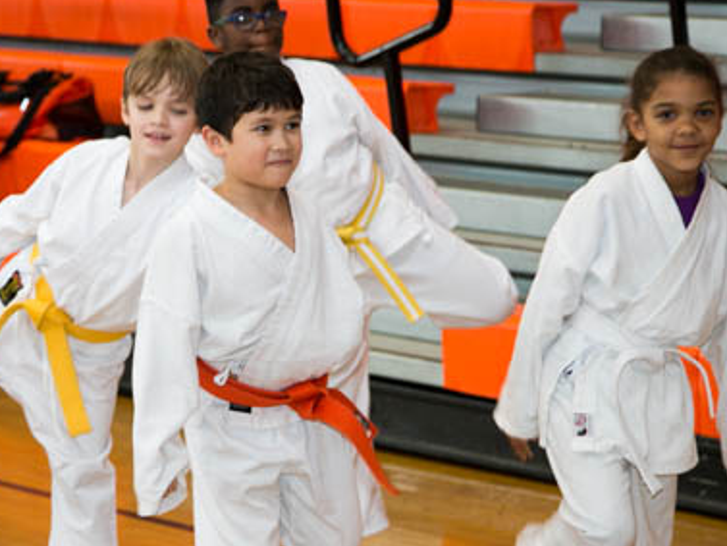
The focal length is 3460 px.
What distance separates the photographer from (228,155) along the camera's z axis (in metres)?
5.80

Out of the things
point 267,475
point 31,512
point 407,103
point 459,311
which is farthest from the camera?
point 407,103

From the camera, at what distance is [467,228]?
37.4 ft

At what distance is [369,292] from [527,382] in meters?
1.25

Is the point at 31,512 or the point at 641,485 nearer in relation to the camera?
the point at 641,485

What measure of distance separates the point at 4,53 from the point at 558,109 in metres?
3.46

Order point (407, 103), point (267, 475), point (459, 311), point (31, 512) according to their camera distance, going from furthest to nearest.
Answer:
point (407, 103), point (31, 512), point (459, 311), point (267, 475)

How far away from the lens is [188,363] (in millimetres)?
5632

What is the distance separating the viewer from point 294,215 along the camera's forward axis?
232 inches

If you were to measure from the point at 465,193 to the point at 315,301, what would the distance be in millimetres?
5561

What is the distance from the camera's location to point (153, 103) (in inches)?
259

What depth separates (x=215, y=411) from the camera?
5.85 metres

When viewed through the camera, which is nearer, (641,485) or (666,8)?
(641,485)

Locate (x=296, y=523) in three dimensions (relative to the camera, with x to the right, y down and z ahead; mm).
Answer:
(-117, 434, 5997)

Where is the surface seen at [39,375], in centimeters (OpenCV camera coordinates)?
(-67, 21, 713)

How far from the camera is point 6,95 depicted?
13.2m

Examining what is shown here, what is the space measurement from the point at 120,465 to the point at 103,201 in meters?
3.35

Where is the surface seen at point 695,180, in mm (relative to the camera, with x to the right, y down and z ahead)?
(609, -170, 6397)

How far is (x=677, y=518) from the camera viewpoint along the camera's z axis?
9069 millimetres

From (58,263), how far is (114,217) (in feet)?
0.64

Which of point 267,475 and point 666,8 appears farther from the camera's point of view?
point 666,8

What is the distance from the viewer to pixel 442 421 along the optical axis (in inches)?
398

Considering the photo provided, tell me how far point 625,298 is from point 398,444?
4.06 m
